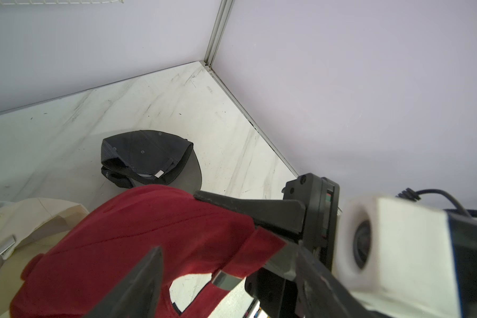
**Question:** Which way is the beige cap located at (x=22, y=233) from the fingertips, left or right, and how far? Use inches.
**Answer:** 11.9 inches left

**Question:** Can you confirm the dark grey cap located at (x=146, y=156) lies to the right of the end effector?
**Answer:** no

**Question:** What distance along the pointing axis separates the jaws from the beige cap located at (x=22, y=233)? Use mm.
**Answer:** approx. 120 millimetres

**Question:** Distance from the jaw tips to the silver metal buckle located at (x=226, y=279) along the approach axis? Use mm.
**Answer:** approx. 11 millimetres

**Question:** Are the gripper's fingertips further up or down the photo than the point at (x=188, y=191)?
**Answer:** down

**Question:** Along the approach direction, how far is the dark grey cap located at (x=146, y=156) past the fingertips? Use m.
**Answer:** approx. 0.366 metres

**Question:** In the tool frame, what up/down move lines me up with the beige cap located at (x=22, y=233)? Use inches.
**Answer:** 4.8 inches down

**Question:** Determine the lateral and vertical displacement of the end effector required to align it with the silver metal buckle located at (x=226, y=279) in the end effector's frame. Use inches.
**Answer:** 0.1 inches left; 1.5 inches down

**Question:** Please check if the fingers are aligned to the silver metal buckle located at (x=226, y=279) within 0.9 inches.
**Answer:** no

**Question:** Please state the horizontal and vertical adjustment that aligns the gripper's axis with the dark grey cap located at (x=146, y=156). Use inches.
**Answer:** 8.9 inches left; 5.0 inches down

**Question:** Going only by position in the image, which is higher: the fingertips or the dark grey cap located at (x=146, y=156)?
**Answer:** the dark grey cap located at (x=146, y=156)

